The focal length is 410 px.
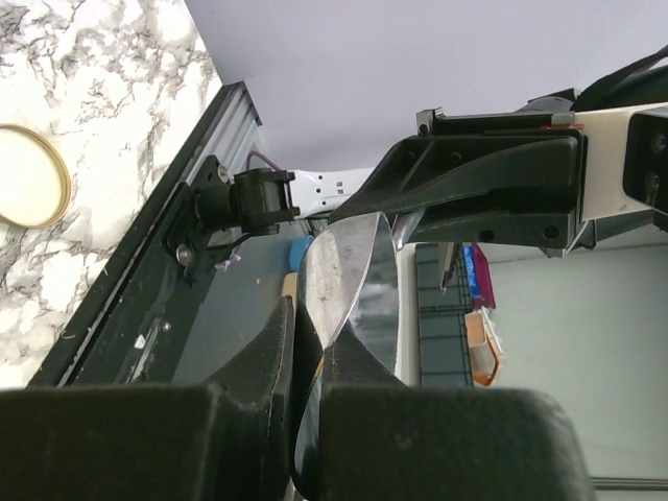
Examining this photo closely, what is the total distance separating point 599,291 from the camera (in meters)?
3.096

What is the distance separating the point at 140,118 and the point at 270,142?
389mm

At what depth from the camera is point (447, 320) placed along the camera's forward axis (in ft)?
9.395

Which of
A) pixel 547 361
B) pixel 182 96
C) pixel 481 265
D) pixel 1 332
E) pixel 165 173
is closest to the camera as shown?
pixel 1 332

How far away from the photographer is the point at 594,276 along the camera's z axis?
317.5cm

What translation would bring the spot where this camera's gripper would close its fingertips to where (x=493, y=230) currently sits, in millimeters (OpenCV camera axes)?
(92, -33, 73)

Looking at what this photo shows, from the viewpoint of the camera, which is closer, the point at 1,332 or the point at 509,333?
the point at 1,332

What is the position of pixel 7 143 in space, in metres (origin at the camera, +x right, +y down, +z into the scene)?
(-0.274, -0.093, 0.337)

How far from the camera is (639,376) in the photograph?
2.729 metres

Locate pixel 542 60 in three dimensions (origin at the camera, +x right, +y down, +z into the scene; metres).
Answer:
(0.362, -0.344, 0.712)

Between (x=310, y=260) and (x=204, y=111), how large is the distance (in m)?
0.592

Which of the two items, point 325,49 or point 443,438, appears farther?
point 325,49

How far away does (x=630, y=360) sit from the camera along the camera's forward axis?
279.0cm

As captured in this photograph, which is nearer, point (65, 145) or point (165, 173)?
point (65, 145)

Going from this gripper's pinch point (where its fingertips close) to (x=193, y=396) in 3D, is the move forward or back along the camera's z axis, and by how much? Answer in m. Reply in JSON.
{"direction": "back", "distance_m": 0.116}

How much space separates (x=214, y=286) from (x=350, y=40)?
472 mm

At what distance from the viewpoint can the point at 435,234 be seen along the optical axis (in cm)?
22.5

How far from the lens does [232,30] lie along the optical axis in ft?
2.273

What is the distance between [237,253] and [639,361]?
3149mm

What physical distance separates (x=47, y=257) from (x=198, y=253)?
0.224 meters

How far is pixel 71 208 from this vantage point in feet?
1.282

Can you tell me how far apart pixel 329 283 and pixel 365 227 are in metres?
0.037

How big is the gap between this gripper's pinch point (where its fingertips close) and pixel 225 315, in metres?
0.526

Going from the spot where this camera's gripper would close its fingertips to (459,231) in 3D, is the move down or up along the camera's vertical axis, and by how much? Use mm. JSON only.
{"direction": "up", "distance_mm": 32}

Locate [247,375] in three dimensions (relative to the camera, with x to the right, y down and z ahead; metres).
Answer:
(-0.017, 0.023, 0.078)

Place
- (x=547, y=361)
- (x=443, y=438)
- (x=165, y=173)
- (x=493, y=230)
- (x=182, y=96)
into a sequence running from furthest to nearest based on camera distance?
(x=547, y=361) > (x=182, y=96) > (x=165, y=173) > (x=493, y=230) > (x=443, y=438)

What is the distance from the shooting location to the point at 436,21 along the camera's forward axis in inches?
26.25
